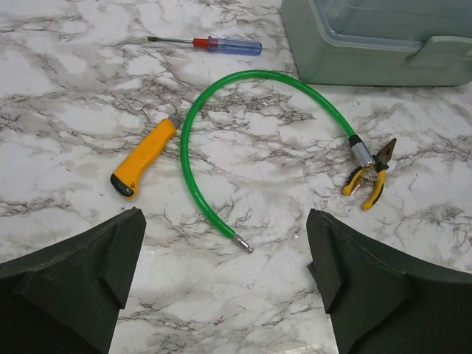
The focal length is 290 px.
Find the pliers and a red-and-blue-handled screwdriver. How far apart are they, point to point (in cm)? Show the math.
Pliers: pixel (359, 177), depth ≈ 46.3 cm
Red-and-blue-handled screwdriver: pixel (230, 46), depth ≈ 49.7 cm
Gap across the image ≈ 30.8 cm
Depth gap = 49.7 − 46.3 = 3.4 cm
Distance = √(gap across the image² + depth gap²) = √(30.8² + 3.4²) = 31.0 cm
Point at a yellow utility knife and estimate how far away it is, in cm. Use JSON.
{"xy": [125, 178], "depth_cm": 36.3}
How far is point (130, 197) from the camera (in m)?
0.372
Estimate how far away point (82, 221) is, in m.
0.355
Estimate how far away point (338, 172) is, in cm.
46.8
